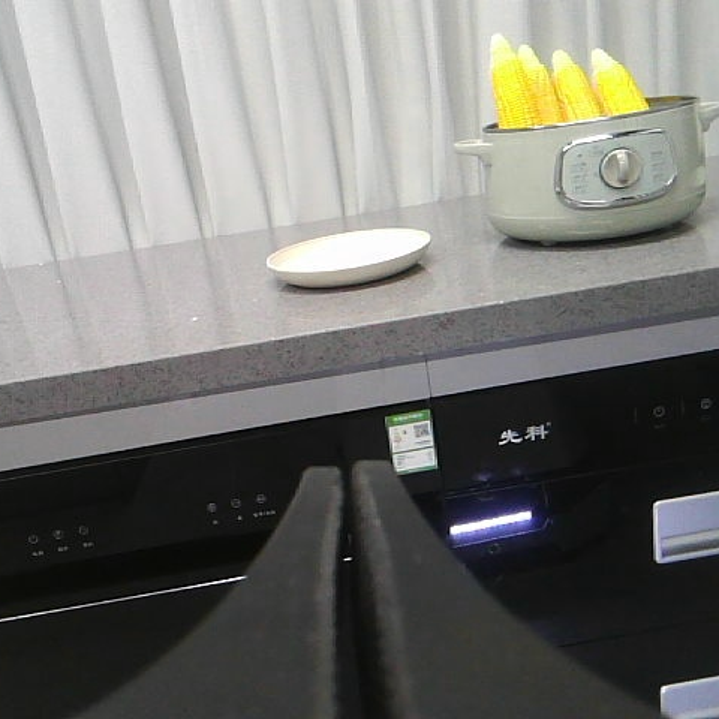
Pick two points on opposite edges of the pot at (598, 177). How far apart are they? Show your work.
Real size: about 12.4 cm
Endpoints: (589, 120), (608, 237)
Size in pixels = sqrt((608 - 589)^2 + (237 - 120)^2) = 119 px
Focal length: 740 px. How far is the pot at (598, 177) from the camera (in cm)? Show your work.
Distance from the camera = focal length * real size / size in pixels = 740 * 12.4 / 119 = 77.1 cm
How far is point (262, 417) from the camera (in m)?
0.720
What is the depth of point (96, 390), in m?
0.694
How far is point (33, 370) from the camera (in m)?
0.711
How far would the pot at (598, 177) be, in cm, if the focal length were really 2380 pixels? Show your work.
Distance from the camera = focal length * real size / size in pixels = 2380 * 12.4 / 119 = 248.0 cm
